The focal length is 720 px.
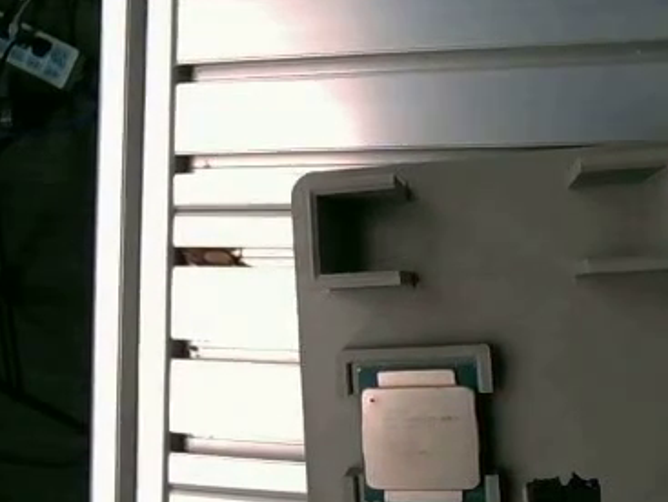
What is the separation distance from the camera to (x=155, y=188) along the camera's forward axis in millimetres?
314

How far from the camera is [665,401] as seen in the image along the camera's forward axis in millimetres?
258

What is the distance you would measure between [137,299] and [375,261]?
0.11 m

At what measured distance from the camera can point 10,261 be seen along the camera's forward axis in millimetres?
1367

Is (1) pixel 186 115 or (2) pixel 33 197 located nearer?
(1) pixel 186 115

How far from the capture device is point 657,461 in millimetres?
258

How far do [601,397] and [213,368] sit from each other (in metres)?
0.15

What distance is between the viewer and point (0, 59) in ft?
4.54

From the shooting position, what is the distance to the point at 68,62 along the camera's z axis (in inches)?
52.78

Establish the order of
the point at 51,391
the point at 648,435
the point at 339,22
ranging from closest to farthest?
the point at 648,435 < the point at 339,22 < the point at 51,391

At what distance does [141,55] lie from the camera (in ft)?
1.05

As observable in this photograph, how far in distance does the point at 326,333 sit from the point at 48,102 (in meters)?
1.24

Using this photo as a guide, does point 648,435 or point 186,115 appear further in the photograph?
point 186,115

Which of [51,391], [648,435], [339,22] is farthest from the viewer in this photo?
[51,391]

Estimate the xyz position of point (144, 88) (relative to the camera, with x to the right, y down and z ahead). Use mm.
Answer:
(-84, -73, 320)

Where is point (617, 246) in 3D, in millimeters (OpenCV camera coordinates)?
(103, -2, 262)

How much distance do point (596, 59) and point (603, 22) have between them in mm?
14

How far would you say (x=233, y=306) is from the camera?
30.5 centimetres

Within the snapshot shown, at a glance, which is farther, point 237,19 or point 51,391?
point 51,391

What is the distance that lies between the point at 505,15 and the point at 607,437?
0.540 ft

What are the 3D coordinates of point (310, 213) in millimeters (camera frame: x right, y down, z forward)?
(-8, -13, 254)

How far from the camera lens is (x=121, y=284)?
1.027 ft

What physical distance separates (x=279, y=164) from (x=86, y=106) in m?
1.15
